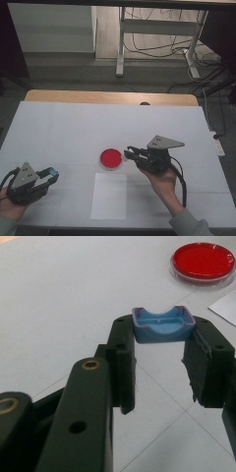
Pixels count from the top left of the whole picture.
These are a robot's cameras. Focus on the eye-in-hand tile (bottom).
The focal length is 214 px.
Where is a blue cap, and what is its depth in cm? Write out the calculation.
Position in the image: (163, 324)
Edge pixels: (133, 326), (195, 323)
Span in pixels = sqrt((195 - 133)**2 + (326 - 323)**2) = 62 px
Actual span ~ 3.1 cm
Distance from the camera = focal length * actual span / span in pixels = 214 * 3.1 / 62 = 10.7 cm
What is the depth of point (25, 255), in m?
0.31
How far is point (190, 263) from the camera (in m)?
0.26
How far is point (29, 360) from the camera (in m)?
0.20
